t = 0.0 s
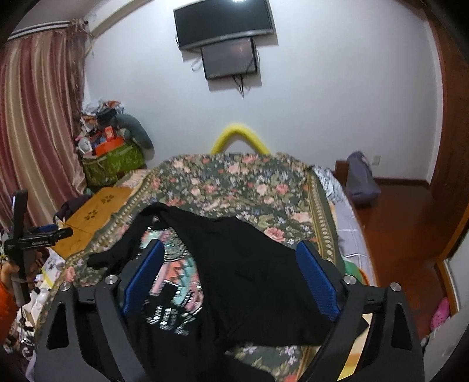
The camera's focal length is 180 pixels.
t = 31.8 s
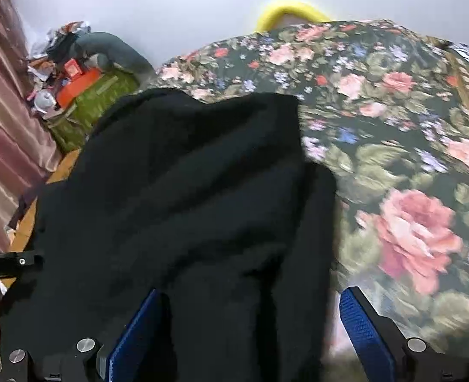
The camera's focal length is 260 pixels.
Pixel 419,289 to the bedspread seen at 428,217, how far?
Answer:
About 0.041 meters
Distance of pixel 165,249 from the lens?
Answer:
About 0.128 meters
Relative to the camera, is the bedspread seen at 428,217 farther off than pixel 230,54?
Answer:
No
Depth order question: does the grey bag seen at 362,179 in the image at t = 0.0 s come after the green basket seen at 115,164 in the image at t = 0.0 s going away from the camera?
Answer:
No
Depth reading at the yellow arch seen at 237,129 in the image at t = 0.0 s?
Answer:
About 1.406 meters
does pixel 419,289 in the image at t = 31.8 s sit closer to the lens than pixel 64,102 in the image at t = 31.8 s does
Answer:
Yes
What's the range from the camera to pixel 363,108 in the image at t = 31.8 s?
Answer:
About 0.290 meters
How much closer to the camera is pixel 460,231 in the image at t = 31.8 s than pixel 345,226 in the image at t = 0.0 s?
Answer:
0.324 meters
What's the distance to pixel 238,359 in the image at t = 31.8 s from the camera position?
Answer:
About 0.092 meters
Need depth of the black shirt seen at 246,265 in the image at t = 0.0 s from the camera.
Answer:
About 0.292 meters
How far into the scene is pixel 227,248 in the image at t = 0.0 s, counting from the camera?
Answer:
About 0.326 meters
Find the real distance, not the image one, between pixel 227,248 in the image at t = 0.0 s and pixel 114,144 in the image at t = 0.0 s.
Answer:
About 1.564 meters
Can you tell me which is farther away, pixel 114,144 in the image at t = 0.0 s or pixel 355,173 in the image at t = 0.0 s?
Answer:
Pixel 114,144 in the image at t = 0.0 s
